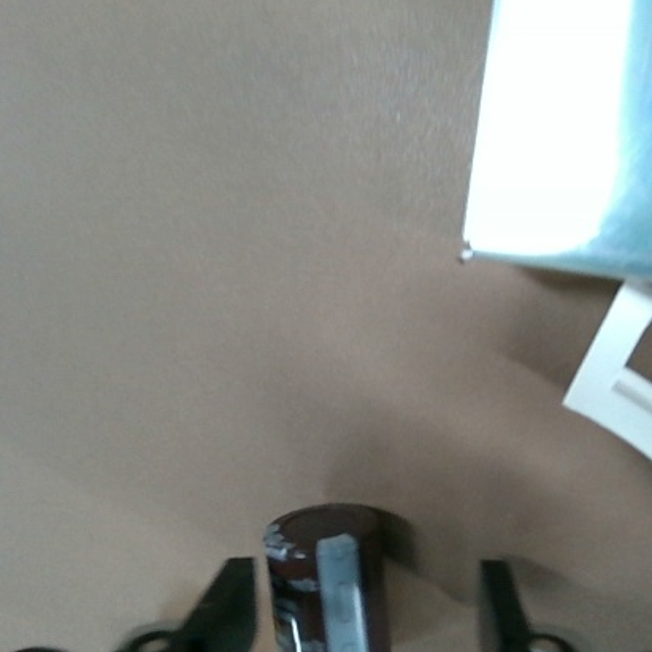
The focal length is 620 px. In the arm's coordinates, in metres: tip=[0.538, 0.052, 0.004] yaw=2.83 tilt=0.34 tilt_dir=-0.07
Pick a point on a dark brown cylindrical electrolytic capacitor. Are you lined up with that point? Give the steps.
Dark brown cylindrical electrolytic capacitor: pixel (322, 549)
Going straight down, the gripper lands at: (364, 610)
Gap right in the image: about -0.001 m
Gap up in the image: about 0.027 m
Image right, in the arm's axes = (cos(yaw), sin(yaw)) = (cos(2.83), sin(2.83)) = (-0.952, 0.307)
Image up, in the arm's axes = (-sin(yaw), cos(yaw)) = (-0.307, -0.952)
Move = gap right * image right + gap up * image up = -0.001 * (-0.952, 0.307) + 0.027 * (-0.307, -0.952) = (-0.007, -0.026) m
Target = tip + move = (0.538, 0.052) + (-0.007, -0.026) = (0.531, 0.026) m
Distance to move = sqrt((-0.007)^2 + (-0.026)^2) = 0.027 m
Lined up (within 0.02 m)? 0.027 >= 0.02, so no
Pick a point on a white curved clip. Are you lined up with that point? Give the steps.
White curved clip: pixel (608, 394)
Going straight down, the gripper lands at: (364, 610)
Gap right in the image: about 0.060 m
Gap up in the image: about 0.065 m
Image right, in the arm's axes = (cos(yaw), sin(yaw)) = (cos(2.83), sin(2.83)) = (-0.952, 0.307)
Image up, in the arm's axes = (-sin(yaw), cos(yaw)) = (-0.307, -0.952)
Move = gap right * image right + gap up * image up = 0.060 * (-0.952, 0.307) + 0.065 * (-0.307, -0.952) = (-0.077, -0.043) m
Target = tip + move = (0.538, 0.052) + (-0.077, -0.043) = (0.461, 0.009) m
Distance to move = sqrt((-0.077)^2 + (-0.043)^2) = 0.088 m
Lined up (within 0.02 m)? 0.088 >= 0.02, so no
